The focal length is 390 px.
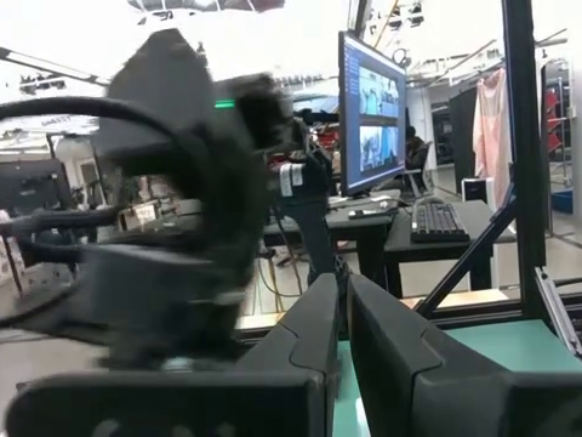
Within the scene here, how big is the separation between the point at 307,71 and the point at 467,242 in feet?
12.066

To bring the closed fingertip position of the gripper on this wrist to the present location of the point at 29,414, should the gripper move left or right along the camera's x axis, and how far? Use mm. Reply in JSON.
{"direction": "left", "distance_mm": 38}

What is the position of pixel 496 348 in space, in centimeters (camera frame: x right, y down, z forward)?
(34.0, 21.6, 63.1)

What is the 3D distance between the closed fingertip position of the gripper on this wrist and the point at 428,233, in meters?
1.039

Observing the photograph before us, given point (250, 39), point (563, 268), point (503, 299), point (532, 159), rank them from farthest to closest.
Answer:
1. point (250, 39)
2. point (563, 268)
3. point (503, 299)
4. point (532, 159)

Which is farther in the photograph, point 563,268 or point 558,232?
point 558,232

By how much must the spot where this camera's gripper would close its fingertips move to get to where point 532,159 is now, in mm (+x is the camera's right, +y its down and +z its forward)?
(392, -119, 531)

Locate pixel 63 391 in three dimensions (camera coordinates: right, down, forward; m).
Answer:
(-0.020, 0.015, 0.035)

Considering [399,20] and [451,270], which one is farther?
[399,20]

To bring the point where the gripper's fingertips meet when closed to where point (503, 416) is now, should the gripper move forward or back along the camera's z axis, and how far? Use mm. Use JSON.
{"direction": "back", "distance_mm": 74}

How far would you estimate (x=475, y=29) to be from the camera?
4.317m

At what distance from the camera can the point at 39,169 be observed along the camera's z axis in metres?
4.093

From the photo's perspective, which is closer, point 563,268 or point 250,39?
point 563,268

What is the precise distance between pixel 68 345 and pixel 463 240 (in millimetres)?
3208

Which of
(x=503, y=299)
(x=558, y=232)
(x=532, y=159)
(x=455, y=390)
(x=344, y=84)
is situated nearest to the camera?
(x=455, y=390)

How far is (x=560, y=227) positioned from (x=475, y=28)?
2368mm

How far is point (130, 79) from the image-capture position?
201 millimetres

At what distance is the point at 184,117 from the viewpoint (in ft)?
0.608

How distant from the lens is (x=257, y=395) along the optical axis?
3.5 centimetres

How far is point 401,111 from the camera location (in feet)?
4.853

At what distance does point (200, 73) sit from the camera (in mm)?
193

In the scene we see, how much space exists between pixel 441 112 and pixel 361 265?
4.124m

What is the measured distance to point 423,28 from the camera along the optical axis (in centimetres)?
447.3

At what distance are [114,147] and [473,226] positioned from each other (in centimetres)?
113.1

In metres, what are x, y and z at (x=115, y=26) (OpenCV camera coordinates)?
(-1.752, -1.924, 3.988)

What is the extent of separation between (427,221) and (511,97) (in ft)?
2.032

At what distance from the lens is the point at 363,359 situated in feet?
0.274
